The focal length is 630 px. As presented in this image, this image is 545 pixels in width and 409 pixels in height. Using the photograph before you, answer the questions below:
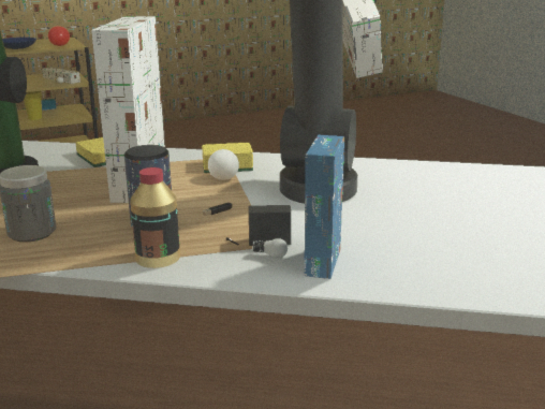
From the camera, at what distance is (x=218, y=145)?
124.1 centimetres

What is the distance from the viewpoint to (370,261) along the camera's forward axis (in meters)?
0.88

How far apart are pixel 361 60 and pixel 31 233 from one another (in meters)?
0.82

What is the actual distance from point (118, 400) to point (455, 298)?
1177 mm

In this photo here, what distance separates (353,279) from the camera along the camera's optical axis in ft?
2.72

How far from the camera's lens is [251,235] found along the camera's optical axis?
0.92 meters

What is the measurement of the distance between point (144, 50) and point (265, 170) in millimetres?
322

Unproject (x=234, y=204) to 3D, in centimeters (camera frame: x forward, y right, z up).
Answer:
(106.7, -6.4, 0.0)

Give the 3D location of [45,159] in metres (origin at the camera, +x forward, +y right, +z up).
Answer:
(1.294, -0.461, 0.092)

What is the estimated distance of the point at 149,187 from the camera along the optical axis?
835 millimetres

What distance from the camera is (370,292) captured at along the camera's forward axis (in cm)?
80.0

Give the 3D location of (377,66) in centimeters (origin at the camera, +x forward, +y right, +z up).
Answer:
(143.3, 23.9, 31.7)

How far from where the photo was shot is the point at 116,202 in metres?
1.08

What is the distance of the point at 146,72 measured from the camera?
1082 mm

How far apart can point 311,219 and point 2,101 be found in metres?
0.62

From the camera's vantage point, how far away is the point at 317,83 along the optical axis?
3.227ft
